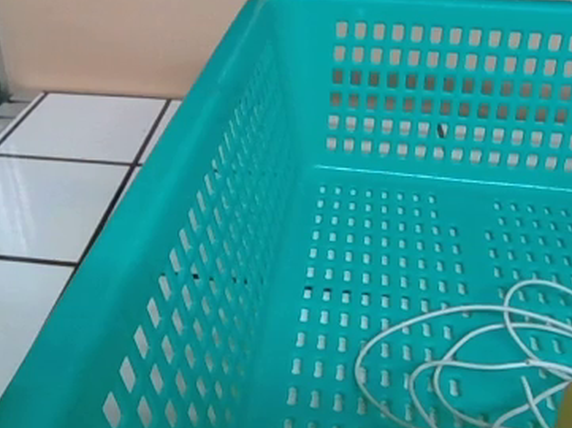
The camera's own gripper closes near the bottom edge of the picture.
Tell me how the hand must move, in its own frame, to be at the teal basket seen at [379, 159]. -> Right by 3.2 in, down by 3.3 in, forward by 10.9 in
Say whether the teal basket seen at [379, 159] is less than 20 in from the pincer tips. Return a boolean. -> True
